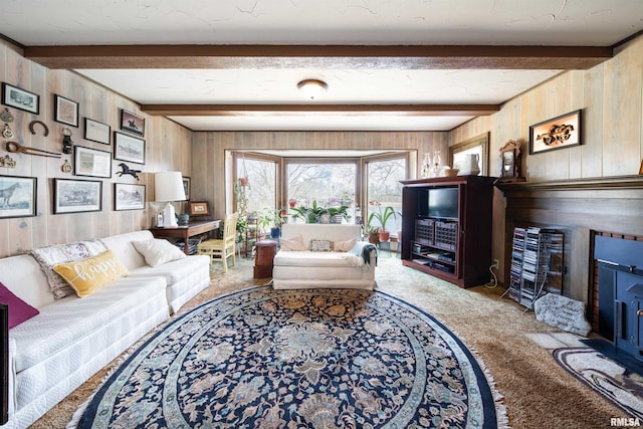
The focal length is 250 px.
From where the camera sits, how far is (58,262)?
211cm

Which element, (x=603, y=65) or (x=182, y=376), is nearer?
(x=182, y=376)

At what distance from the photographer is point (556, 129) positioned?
2.67 m

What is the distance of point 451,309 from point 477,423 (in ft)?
4.85

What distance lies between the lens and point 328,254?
3453mm

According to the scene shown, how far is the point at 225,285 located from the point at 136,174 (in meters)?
1.93

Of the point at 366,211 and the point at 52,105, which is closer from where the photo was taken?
the point at 52,105

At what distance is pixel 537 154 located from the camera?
2.94 m

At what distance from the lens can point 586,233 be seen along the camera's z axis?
2395 mm

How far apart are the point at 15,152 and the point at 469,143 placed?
5437 mm

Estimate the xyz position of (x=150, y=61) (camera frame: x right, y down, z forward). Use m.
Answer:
(-1.52, -1.36, 2.23)

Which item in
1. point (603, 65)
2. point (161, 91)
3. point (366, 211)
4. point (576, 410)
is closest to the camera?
point (576, 410)

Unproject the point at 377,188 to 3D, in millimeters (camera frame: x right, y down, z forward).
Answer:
(1221, -572, 5492)

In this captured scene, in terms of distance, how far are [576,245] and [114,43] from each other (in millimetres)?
4647

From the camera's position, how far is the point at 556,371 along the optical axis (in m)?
1.76

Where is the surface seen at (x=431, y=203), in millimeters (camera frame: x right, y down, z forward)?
(1807, -182, 4121)

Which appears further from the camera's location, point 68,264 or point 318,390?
point 68,264

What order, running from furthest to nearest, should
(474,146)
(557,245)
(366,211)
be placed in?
(366,211)
(474,146)
(557,245)

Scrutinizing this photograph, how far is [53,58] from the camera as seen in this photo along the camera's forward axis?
215 centimetres

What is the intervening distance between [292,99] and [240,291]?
2602 millimetres

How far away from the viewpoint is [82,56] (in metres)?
2.13

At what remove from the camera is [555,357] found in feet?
6.29

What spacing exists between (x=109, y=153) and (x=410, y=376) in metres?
3.85
